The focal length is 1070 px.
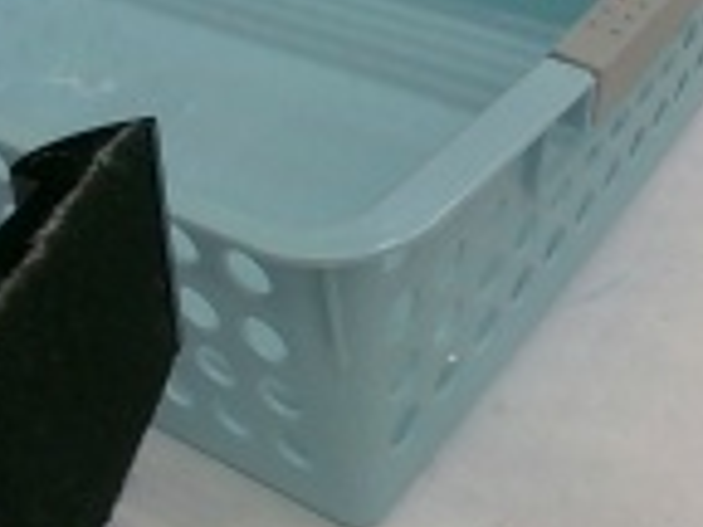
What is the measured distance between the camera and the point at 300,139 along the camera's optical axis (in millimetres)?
312

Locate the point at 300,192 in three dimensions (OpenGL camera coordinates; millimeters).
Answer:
(-13, 20, -292)

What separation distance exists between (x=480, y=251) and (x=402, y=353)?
26mm

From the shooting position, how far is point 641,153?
0.263m

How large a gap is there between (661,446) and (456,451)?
44mm

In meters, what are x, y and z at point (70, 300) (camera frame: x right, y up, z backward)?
(-0.022, -0.003, -0.087)

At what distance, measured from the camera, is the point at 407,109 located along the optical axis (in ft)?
1.044

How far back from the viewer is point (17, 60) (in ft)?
1.184

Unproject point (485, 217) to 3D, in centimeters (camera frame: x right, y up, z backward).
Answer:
(2.4, 0.8, -18.3)

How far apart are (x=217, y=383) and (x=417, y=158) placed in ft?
0.384

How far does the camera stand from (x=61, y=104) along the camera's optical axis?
33.9 cm

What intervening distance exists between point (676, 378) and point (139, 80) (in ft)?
0.647

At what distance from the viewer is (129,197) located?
9.8 cm

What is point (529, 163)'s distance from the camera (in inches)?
7.57

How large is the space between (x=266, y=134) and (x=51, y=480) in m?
0.239

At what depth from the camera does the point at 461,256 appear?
0.183 meters

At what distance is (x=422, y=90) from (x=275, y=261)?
181 mm

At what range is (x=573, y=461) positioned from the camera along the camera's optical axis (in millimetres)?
220
